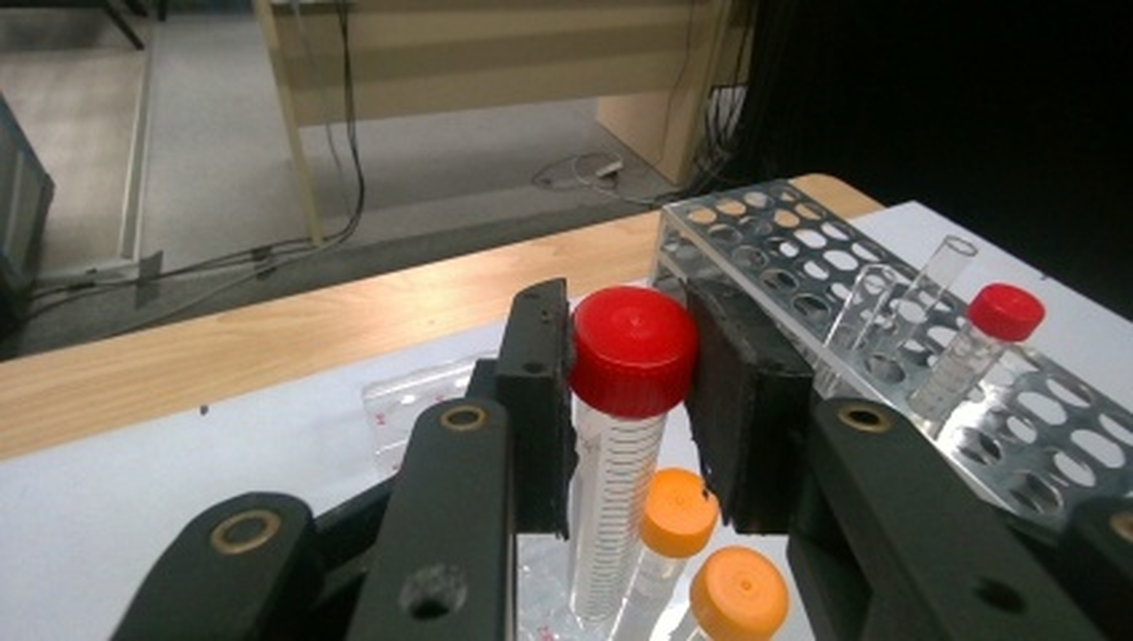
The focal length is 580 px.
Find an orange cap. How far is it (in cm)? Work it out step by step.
Pixel: (738, 594)
Edges: (690, 594), (786, 594)
Apparent size = 786 - 690 = 96 px
Physical size ≈ 2.2 cm
Depth = focal length * physical size / apparent size = 580 * 2.2 / 96 = 13.3 cm
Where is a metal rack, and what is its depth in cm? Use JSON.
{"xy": [1035, 436], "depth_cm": 23.9}
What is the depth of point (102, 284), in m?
1.391
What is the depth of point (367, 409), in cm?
22.5
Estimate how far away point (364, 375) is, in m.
0.332
